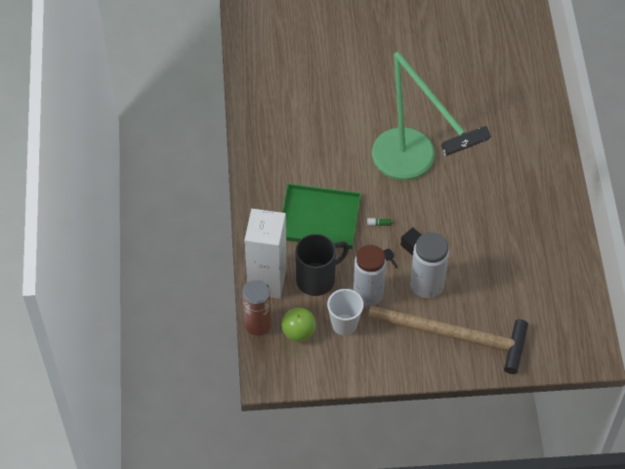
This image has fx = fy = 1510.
What distance separates the box seen at (267,249) from the hammer seen at (462,333) (meters)? Round it. Number only.
=> 0.4
How far from the can seen at (257,307) is the jar seen at (369,275) (meters)? Round it. Number only.
=> 0.2
For a 0.1 meters opening, is the jar seen at (369,275) narrow enough? Yes or no?
=> Yes.
Confirm or deny: the can seen at (257,307) is wider than 0.026 meters. Yes or no?
=> Yes.
Could you tell me whether the box seen at (267,249) would fit into a gap 0.1 meters wide? Yes or no?
=> Yes.
